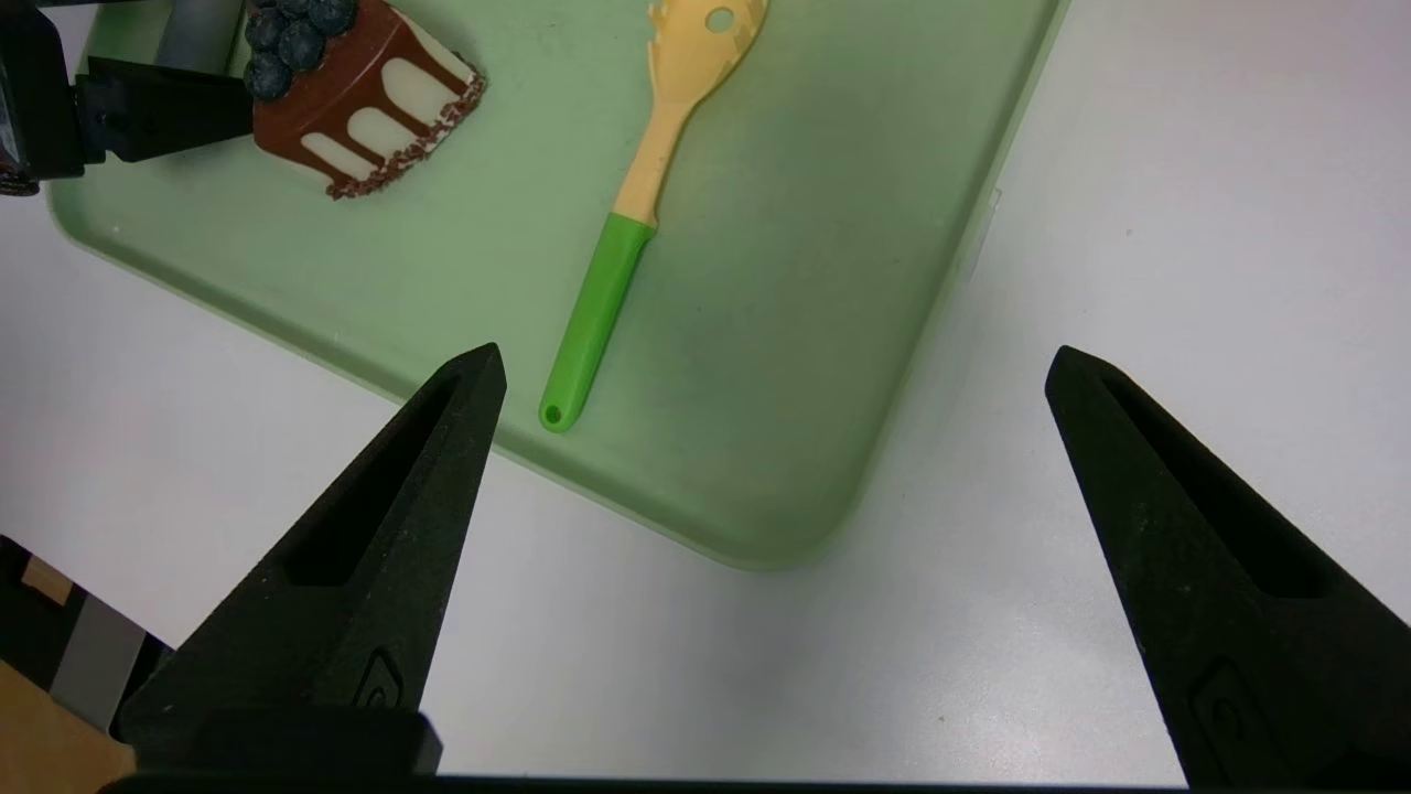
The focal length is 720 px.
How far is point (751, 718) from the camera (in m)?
0.234
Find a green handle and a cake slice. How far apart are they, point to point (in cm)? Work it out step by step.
Green handle: at (624, 238), depth ≈ 23.9 cm
Cake slice: at (365, 92), depth ≈ 23.8 cm
Offset in the image plane ≈ 10.0 cm
Depth offset = 23.9 - 23.8 = 0.1 cm
Distance = √(offset in the image plane² + depth offset²) = √(10.0² + 0.1²) = 10.0 cm
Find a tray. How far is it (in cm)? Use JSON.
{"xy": [844, 145], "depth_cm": 23.4}
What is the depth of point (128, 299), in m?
0.316
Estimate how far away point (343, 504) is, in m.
0.084
